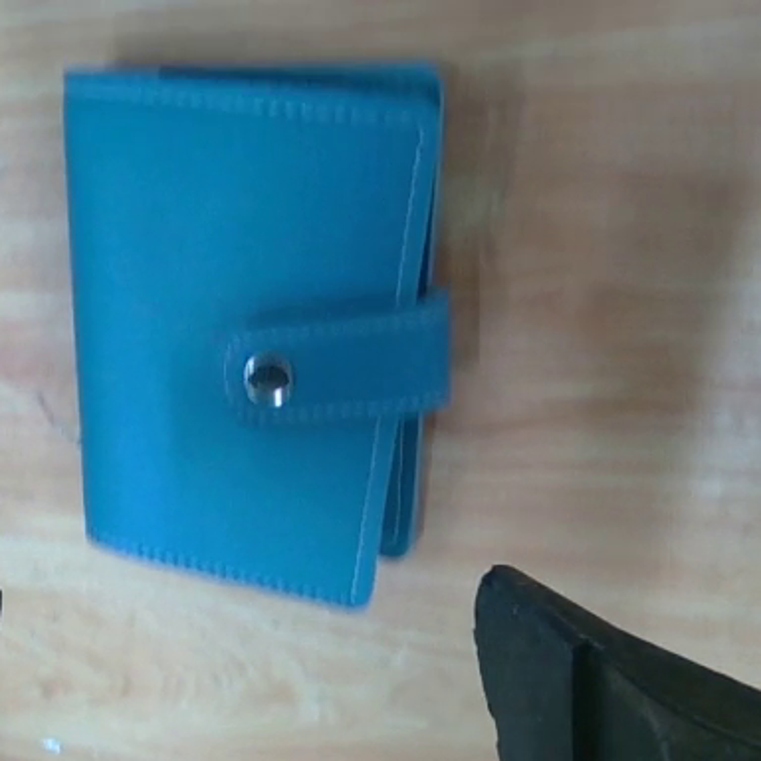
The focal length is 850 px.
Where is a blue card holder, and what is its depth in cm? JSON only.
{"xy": [252, 173], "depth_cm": 15.9}
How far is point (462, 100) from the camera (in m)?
0.159
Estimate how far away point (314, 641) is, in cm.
21.8
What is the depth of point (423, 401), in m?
0.165
